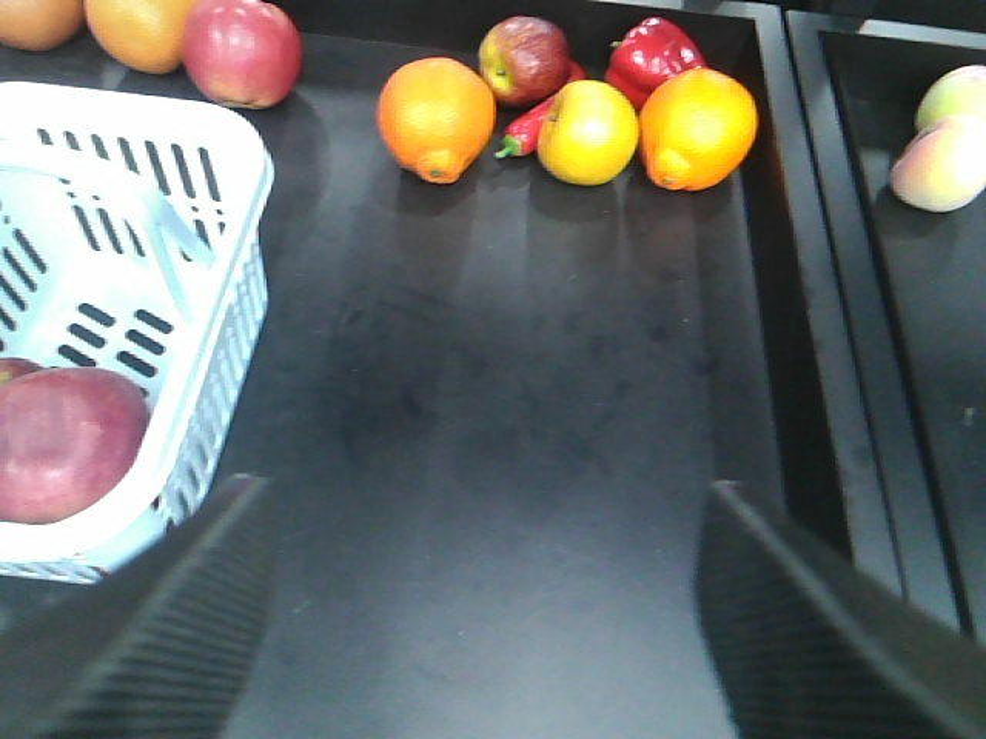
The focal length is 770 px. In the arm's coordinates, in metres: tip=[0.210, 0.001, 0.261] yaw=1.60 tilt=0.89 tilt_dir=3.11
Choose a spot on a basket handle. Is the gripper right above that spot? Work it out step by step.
Basket handle: pixel (139, 200)
Going straight down, the gripper lands at: (434, 710)
Error right in the image ≈ -0.141 m
Error up in the image ≈ 0.182 m
Image right, in the arm's axes = (cos(yaw), sin(yaw)) = (cos(1.60), sin(1.60)) = (-0.029, 1.000)
Image up, in the arm's axes = (-sin(yaw), cos(yaw)) = (-1.000, -0.029)
Move = error right × image right + error up × image up = -0.141 × (-0.029, 1.000) + 0.182 × (-1.000, -0.029) = (-0.178, -0.146) m
Target = tip + move = (0.210, 0.001) + (-0.178, -0.146) = (0.032, -0.145) m
Distance to move = √((-0.178)² + (-0.146)²) = 0.230 m
Lined up (within 0.02 m)? 0.230 ≥ 0.02, so no
